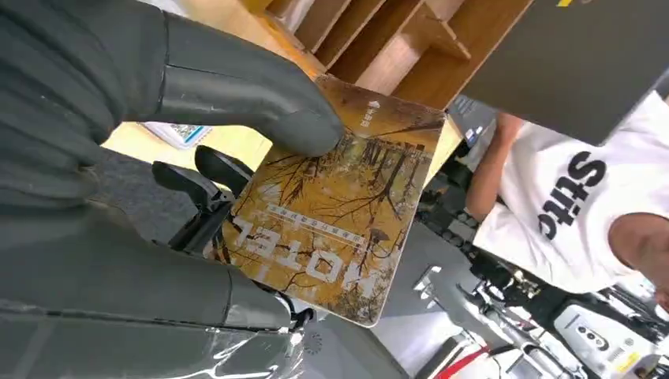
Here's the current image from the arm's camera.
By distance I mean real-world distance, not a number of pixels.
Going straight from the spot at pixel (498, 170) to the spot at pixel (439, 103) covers 713 mm.
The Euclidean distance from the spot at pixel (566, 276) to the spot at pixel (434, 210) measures 1484 mm.
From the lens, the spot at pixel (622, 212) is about 810 mm away.
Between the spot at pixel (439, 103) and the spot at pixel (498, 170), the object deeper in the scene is the spot at pixel (498, 170).
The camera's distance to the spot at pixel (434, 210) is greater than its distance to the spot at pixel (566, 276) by 1479 mm.
